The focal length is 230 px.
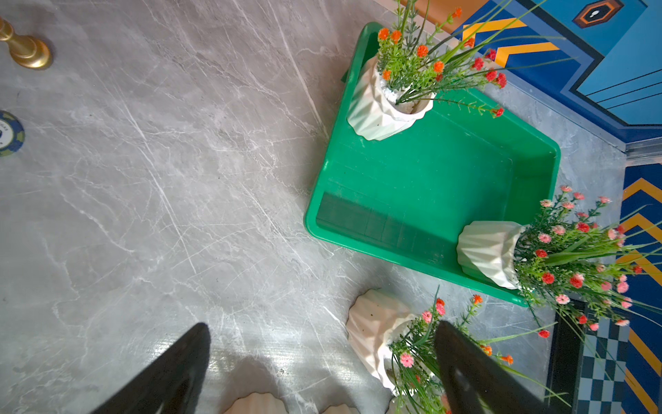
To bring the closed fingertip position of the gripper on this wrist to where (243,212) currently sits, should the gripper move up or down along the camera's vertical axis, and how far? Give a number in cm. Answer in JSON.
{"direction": "up", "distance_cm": 4.1}

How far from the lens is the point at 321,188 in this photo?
251 mm

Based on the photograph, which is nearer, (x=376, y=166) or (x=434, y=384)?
(x=434, y=384)

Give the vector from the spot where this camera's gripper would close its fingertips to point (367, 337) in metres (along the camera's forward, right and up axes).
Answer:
(0.175, 0.050, -0.096)

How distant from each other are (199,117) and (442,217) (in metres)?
0.372

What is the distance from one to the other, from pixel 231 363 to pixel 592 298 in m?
0.416

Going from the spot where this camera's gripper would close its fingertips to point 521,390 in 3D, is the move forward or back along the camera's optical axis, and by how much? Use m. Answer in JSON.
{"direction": "back", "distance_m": 0.031}

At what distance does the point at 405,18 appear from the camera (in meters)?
0.198

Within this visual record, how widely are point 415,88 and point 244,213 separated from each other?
0.228 metres

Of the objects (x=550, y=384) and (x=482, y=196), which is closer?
(x=482, y=196)

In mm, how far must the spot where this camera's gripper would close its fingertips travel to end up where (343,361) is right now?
275

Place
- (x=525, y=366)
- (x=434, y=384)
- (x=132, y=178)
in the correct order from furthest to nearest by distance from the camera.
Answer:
(x=525, y=366), (x=132, y=178), (x=434, y=384)

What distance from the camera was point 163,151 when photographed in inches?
10.29

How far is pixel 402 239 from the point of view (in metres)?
0.350

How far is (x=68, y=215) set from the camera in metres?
0.235

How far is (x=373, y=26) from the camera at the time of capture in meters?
0.274

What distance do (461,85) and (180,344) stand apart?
0.280 meters

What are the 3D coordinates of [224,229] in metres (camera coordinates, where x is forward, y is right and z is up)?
(0.279, -0.120, -0.029)

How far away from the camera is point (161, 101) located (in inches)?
10.31

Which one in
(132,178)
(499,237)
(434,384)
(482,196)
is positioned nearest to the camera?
(434,384)

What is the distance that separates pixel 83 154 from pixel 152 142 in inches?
2.48

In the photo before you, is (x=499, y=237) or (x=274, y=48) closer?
(x=274, y=48)

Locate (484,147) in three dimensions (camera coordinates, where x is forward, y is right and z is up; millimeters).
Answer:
(404, 279, 92)

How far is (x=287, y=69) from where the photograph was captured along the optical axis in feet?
1.003

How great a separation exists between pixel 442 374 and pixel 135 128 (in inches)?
13.09

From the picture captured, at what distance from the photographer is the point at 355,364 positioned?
32.7 centimetres

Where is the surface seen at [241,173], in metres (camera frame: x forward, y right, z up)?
(0.286, -0.102, 0.035)
